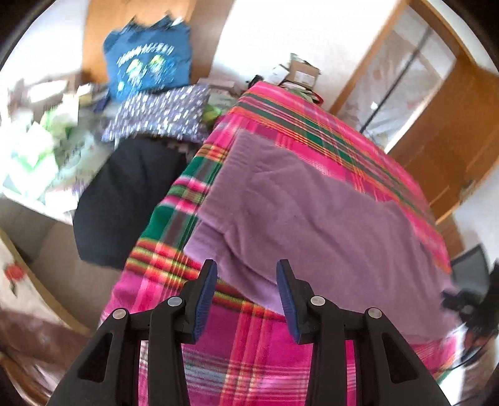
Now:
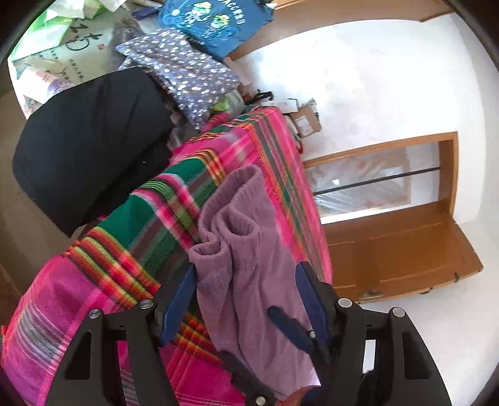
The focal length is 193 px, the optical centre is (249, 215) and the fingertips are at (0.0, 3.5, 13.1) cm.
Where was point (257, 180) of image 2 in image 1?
[241, 138]
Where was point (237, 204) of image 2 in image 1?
[231, 165]
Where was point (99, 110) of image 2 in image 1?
[118, 182]
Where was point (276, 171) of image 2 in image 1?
[288, 124]
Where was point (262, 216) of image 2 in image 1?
[274, 162]
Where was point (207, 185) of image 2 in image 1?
[214, 168]
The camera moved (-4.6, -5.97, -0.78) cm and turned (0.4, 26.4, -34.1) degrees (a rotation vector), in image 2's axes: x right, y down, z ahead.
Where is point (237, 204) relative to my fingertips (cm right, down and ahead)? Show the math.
Same point in image 1: (231, 165)
Lens distortion: small
With the camera's turn undone = (231, 165) rotated by (-0.4, -26.4, 34.1) degrees = (174, 131)
Disparity in y = 131 - 204 = -73 px
Pixels from centre = 131 - 215 = -84 px
Depth = (focal length × move down - pixels from centre × move ahead) / disparity = (193 × (-5.97) - (-84) × (-0.78)) / (-73) = (-1152.21 - 65.52) / (-73) = -1217.73 / (-73) = 16.7 cm
Right of the camera = (x - centre x) × depth / focal length = (237 - 249) × 16.7 / 193 = -1.0 cm
Down from the camera = (y - centre y) × depth / focal length = (204 - 215) × 16.7 / 193 = -1.0 cm
Offset = (right, down, depth) - fingertips = (-1.0, -1.0, 16.7) - (0.0, 3.5, 13.1) = (-1.0, -4.5, 3.6) cm
Between the fingers? no
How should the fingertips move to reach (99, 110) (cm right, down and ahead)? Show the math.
Same point in image 1: (118, 182)
Lens distortion: too large to triangulate
Depth by eye ≈ 15.3 cm
Right of the camera ≈ -18.1 cm
Down from the camera ≈ -12.7 cm
Offset = (right, down, depth) - fingertips = (-18.1, -12.7, 15.3) - (0.0, 3.5, 13.1) = (-18.1, -16.2, 2.2) cm
Between the fingers? no
